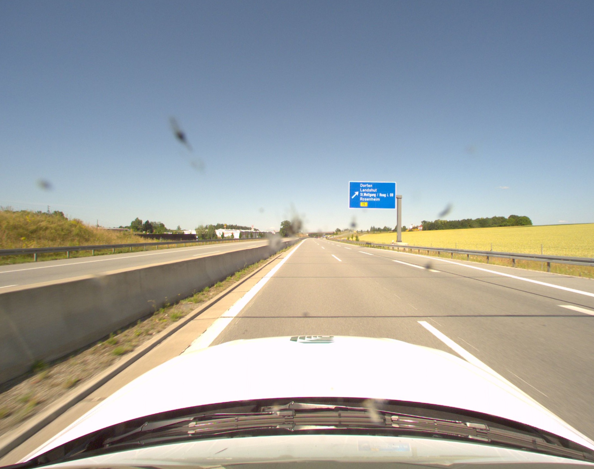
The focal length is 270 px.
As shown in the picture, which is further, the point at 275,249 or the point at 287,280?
the point at 275,249

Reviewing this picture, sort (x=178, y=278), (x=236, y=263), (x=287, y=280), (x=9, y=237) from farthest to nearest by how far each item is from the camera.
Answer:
(x=9, y=237), (x=236, y=263), (x=287, y=280), (x=178, y=278)

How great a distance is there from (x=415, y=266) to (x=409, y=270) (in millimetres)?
1962

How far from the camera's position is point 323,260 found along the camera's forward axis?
55.1 feet

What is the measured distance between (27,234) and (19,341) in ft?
80.3

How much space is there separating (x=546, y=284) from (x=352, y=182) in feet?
106

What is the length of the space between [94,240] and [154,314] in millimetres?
26695

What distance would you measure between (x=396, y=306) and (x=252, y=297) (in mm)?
3429

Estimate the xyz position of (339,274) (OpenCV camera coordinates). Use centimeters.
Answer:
(171, 157, 1053)

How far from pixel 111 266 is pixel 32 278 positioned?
12.7 ft

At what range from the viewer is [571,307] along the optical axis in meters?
5.44

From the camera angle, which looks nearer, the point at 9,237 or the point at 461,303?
the point at 461,303

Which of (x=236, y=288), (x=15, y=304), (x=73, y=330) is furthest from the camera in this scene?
(x=236, y=288)

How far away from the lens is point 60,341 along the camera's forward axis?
3369 millimetres

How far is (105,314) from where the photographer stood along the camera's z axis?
4.23 meters

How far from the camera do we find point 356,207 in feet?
129

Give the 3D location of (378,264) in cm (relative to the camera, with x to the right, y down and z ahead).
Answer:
(453, 163, 1454)

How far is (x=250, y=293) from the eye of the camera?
7200 millimetres

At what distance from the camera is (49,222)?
2374 cm

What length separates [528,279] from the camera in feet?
30.1

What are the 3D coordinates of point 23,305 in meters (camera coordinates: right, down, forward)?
(-3.05, 0.78, 3.14)

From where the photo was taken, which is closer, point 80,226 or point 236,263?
point 236,263

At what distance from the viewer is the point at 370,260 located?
56.3 ft
